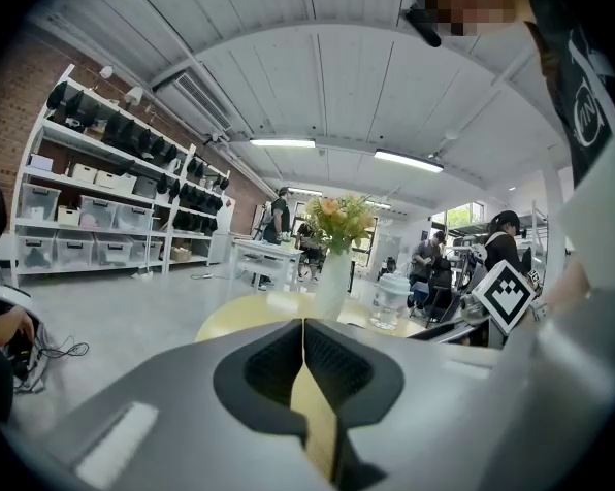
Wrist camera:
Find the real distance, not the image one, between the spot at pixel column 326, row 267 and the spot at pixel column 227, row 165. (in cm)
Roughly 439.5 centimetres
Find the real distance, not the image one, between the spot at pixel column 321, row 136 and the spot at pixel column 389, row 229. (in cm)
Roughly 394.7 centimetres
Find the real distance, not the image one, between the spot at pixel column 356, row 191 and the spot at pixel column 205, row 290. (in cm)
Roughly 457.6 centimetres
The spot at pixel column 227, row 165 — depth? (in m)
Roughly 3.539 metres
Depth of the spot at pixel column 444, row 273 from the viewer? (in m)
Roughly 1.964 metres
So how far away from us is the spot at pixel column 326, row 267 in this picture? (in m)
Roughly 0.357 metres
